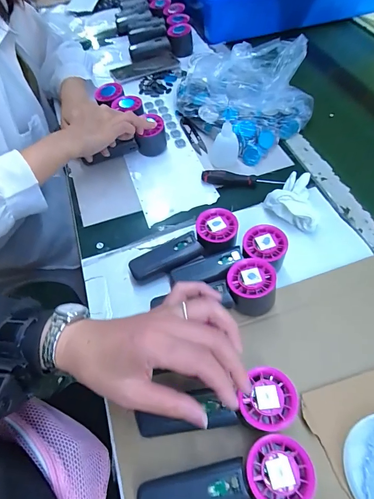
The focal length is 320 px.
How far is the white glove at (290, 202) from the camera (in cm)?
48.9
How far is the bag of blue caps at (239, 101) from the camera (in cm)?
60.3
